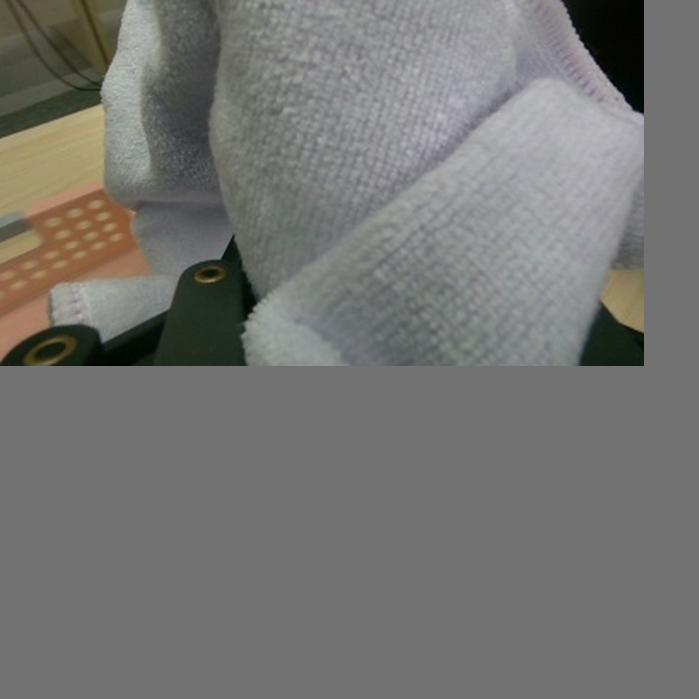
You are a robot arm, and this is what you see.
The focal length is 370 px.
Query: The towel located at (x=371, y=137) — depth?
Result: 65 millimetres, roughly.
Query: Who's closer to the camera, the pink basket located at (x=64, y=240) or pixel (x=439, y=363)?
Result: It looks like pixel (x=439, y=363) is nearer.
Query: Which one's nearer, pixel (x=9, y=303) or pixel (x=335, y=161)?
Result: That would be pixel (x=335, y=161).
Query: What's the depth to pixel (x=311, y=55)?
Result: Roughly 64 millimetres from the viewpoint.
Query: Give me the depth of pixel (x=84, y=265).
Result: Depth: 322 millimetres.
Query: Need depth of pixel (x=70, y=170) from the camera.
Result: Depth: 395 millimetres.
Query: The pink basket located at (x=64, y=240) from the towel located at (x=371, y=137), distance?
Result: 318 millimetres
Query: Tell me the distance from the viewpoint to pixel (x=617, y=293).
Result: Depth: 376 millimetres.
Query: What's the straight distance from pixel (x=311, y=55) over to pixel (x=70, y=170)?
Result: Somewhere around 426 millimetres.
